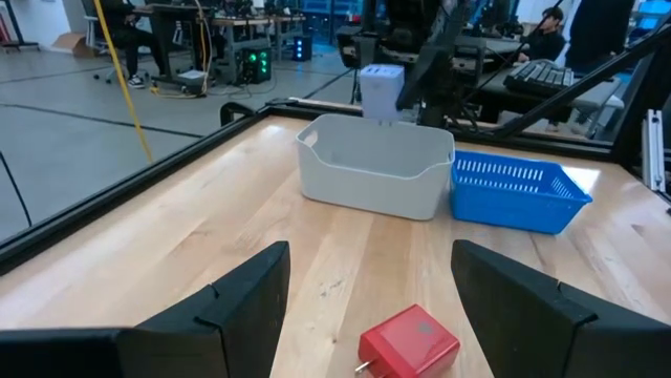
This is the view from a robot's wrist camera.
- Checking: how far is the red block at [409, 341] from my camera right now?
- 23.4 cm.
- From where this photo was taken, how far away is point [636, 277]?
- 35.0 cm.
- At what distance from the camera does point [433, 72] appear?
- 38.1 cm.
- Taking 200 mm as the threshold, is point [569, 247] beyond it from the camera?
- Yep.
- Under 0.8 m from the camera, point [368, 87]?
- Yep.
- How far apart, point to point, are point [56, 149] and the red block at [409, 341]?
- 314.5 cm.
